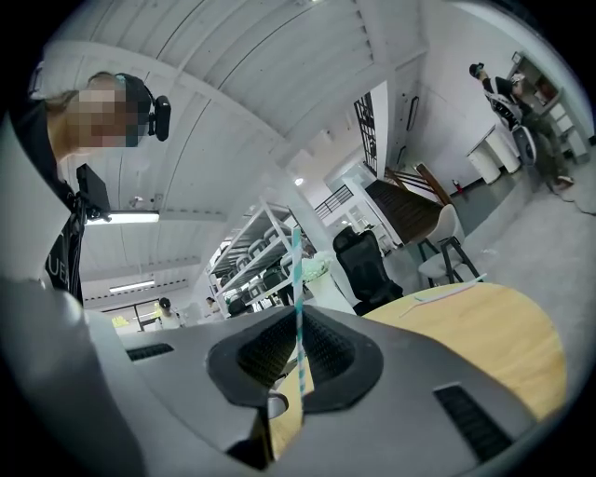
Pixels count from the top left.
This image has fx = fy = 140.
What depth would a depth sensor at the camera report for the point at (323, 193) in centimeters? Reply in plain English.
The distance from the camera to the point at (323, 193) comes out to 718 cm.
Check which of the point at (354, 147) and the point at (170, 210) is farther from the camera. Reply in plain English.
In terms of distance to the camera, between the point at (354, 147) and the point at (170, 210) the larger belongs to the point at (354, 147).
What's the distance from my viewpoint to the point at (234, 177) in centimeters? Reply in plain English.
The range from the camera to the point at (234, 177) is 216 cm.
